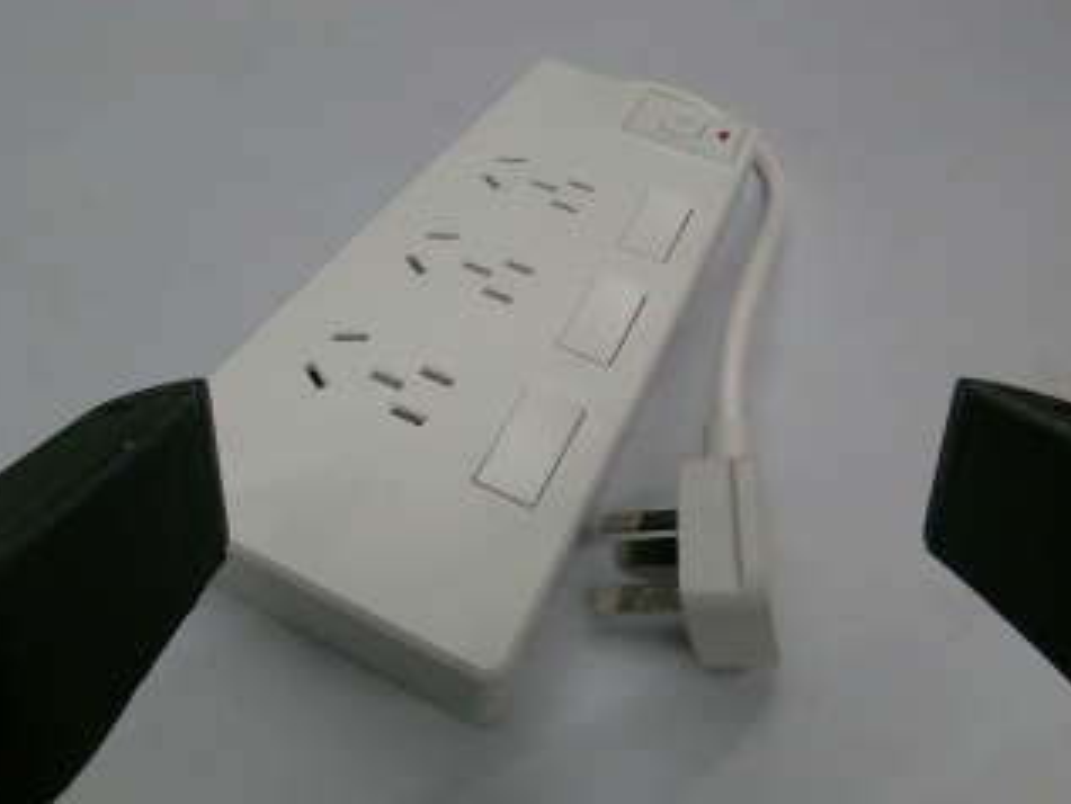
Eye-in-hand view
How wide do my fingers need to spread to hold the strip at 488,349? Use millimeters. Maybe 84 mm.
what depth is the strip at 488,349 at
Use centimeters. 17.4 cm.
